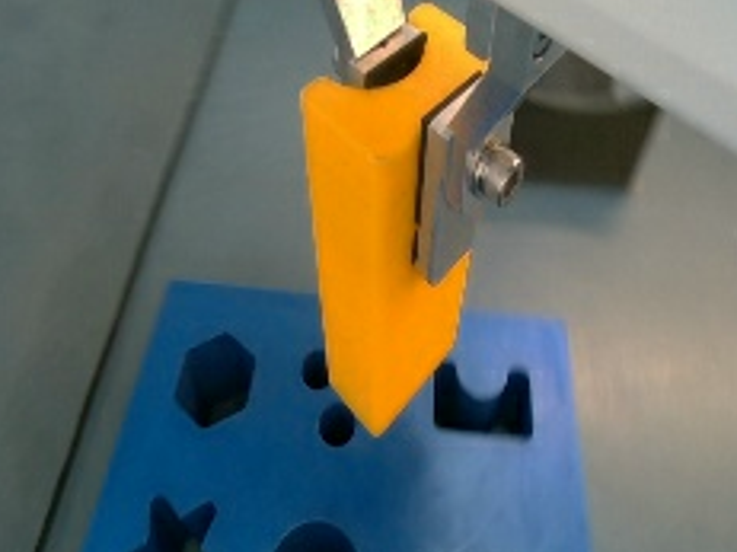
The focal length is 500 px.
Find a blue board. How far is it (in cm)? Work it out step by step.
Pixel: (461, 531)
Endpoints: (100, 505), (582, 505)
Size in the image = 582 - 100 = 482 px
Real size ≈ 22.9 cm
Depth = focal length × real size / size in the image = 500 × 22.9 / 482 = 23.8 cm
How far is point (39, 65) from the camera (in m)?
0.326
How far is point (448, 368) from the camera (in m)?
0.275
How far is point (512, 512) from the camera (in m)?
0.235
